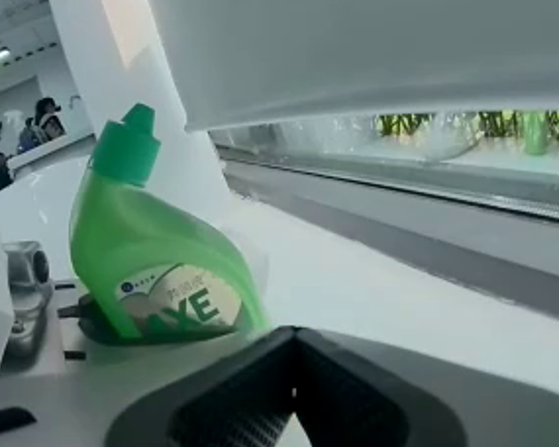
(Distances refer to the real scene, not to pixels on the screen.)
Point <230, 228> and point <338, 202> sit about 9.2 in from each other.
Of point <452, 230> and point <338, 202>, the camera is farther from point <338, 202>.
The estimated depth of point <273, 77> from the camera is 8.0 in.
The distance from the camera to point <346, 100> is 5.9 in.
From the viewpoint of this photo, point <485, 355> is 7.8 in away.
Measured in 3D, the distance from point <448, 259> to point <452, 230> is 1.2 in.
